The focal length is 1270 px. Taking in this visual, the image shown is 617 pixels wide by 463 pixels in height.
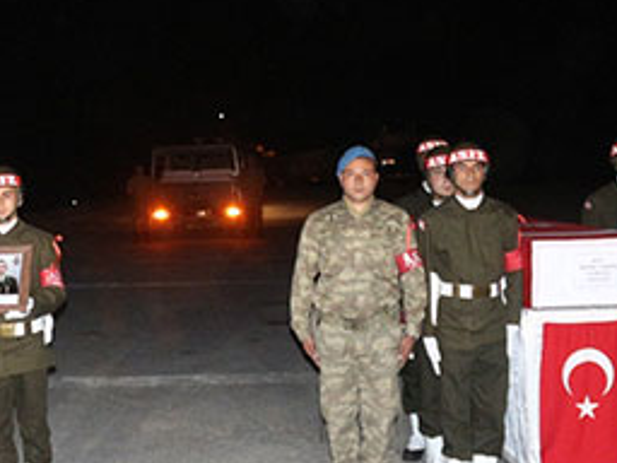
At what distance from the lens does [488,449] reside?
7.12m

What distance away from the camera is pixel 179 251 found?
2441 centimetres

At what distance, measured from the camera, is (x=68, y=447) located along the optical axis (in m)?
8.81

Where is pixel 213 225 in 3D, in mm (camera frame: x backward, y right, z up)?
(-25760, -1933, 122)

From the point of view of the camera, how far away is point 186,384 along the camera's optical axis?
11173 mm

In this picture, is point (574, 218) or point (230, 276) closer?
point (230, 276)

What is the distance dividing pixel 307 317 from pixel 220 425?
9.21 ft

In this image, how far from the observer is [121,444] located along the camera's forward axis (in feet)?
29.2

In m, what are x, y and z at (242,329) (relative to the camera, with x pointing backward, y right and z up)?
(-14.43, -0.75, -1.11)

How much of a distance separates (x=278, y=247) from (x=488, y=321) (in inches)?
701

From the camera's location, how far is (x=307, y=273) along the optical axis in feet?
23.0

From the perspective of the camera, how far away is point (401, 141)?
52.8 m

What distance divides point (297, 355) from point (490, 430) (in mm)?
5630

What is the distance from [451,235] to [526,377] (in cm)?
89

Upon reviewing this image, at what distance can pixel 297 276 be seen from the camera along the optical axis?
7061 mm

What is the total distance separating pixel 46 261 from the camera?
6908mm

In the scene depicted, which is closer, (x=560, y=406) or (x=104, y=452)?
(x=560, y=406)

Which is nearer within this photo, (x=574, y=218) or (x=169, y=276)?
(x=169, y=276)

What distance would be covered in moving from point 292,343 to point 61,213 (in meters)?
26.0

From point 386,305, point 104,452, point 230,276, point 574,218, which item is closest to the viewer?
point 386,305

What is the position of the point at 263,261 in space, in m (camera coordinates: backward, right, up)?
(-21.99, -0.77, -0.52)

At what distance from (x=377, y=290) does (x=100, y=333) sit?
775 cm

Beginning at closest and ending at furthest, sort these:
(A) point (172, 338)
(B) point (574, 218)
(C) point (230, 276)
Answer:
(A) point (172, 338), (C) point (230, 276), (B) point (574, 218)
